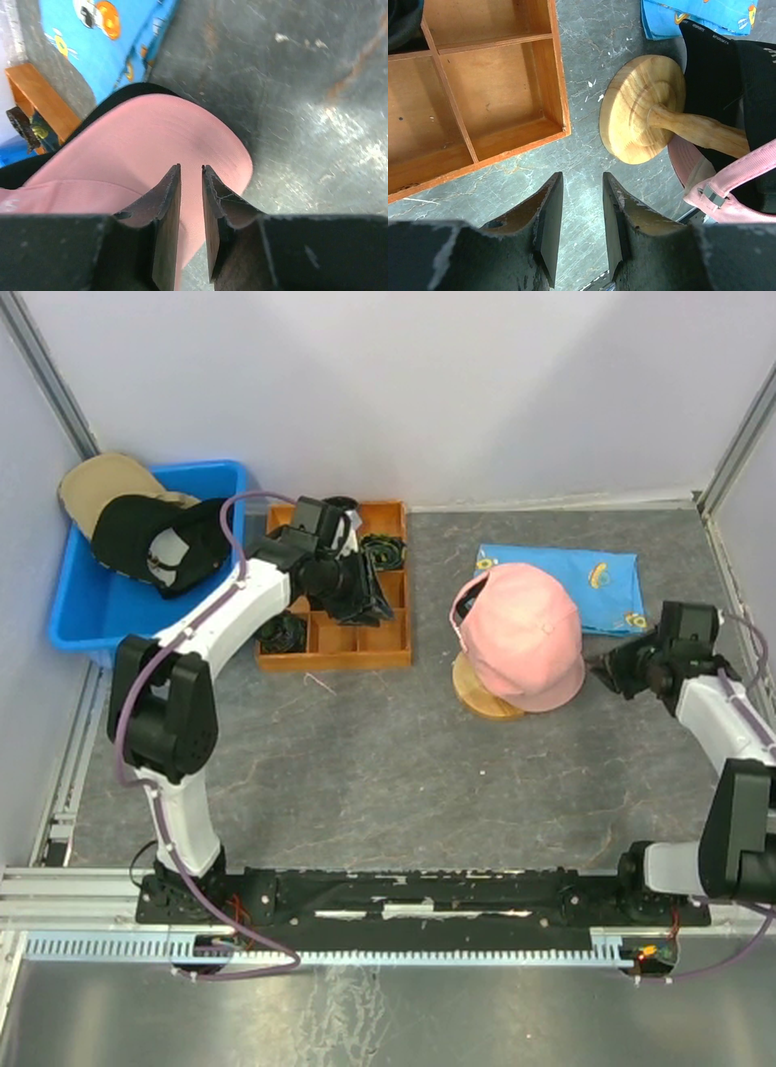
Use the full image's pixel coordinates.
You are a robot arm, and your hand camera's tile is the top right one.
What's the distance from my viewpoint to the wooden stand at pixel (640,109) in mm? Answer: 302
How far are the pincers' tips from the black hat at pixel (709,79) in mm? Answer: 240
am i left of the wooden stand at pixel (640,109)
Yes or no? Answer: Yes
